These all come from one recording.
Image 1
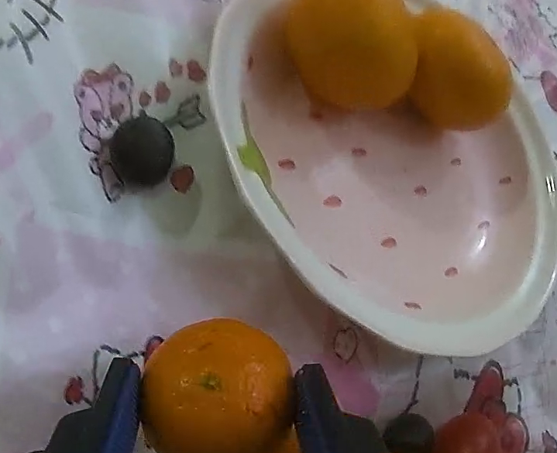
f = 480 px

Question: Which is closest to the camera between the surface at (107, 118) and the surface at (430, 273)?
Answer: surface at (107, 118)

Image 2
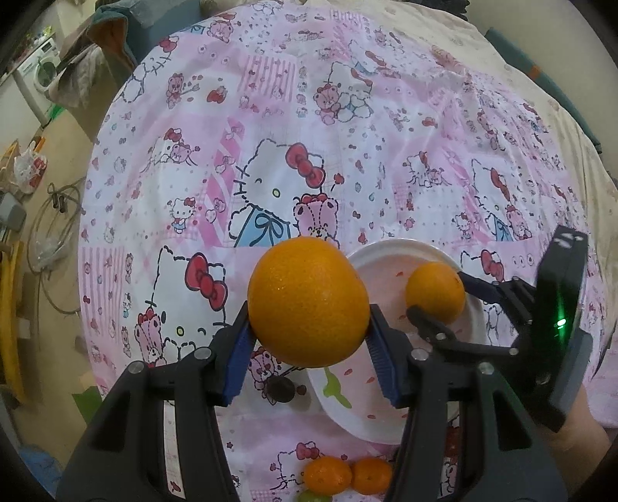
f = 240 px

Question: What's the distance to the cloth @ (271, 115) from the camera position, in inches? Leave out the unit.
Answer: 10.6

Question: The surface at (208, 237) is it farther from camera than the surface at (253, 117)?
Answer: no

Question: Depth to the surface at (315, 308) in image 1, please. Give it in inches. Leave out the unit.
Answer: 7.2

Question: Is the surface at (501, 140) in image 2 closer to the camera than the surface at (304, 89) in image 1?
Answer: no

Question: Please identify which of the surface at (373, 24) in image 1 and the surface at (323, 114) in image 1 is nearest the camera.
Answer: surface at (373, 24) in image 1

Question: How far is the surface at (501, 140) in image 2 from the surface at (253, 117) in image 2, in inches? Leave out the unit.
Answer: 18.0

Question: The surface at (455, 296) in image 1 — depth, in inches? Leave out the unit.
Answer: 8.0

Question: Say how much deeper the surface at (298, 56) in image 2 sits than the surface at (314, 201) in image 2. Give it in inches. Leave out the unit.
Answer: 3.0

